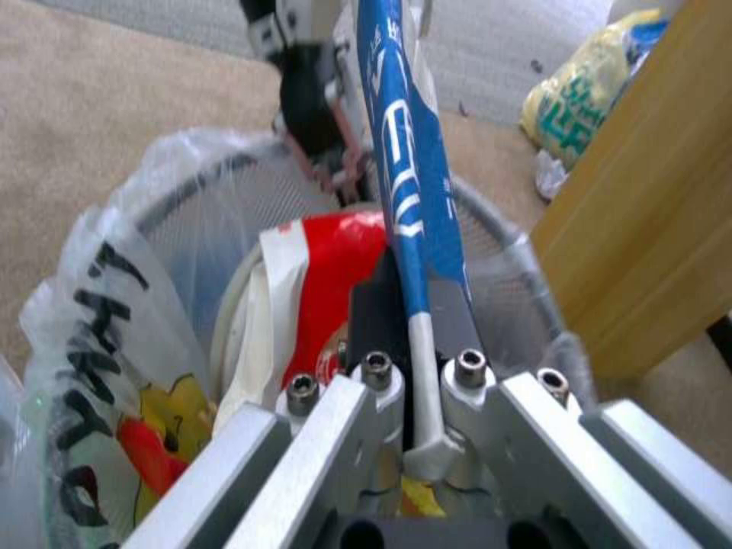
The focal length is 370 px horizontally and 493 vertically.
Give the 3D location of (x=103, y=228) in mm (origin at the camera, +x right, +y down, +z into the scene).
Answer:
(-135, -17, 187)

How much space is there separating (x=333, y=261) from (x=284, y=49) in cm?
9.5

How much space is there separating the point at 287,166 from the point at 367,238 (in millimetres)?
63

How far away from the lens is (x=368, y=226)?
0.247 m

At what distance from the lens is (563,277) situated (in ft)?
1.810

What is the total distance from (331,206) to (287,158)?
0.041m

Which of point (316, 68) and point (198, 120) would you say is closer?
point (316, 68)

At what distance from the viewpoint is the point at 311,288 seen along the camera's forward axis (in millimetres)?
223

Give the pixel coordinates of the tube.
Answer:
[405, 175]

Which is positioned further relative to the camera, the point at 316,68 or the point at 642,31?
the point at 642,31

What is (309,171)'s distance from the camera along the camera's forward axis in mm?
245

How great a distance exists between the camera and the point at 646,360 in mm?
738

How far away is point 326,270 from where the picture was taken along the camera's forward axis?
227 millimetres

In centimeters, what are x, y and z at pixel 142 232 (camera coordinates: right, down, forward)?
(-12.3, -1.7, 20.0)

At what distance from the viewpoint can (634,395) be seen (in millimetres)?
739

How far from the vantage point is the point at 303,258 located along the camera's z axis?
8.59 inches

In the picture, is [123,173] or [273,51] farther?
[123,173]

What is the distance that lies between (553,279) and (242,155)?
1.602 ft
